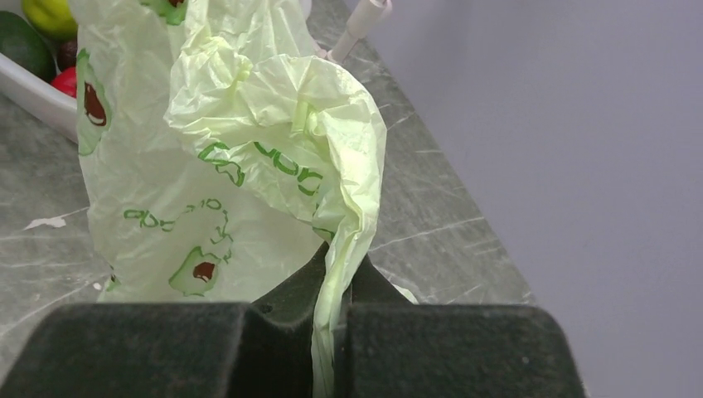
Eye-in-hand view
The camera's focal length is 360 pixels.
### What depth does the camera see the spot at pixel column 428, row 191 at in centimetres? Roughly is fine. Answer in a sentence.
From the viewpoint of this photo, the spot at pixel column 428, row 191 is 64 cm away.

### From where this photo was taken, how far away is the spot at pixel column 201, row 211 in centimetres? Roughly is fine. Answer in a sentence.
Seen from the camera, the spot at pixel column 201, row 211 lies at a depth of 19 cm.

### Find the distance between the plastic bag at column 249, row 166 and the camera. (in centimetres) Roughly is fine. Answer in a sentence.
The depth of the plastic bag at column 249, row 166 is 12 cm.

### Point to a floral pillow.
There isn't a floral pillow in this view.

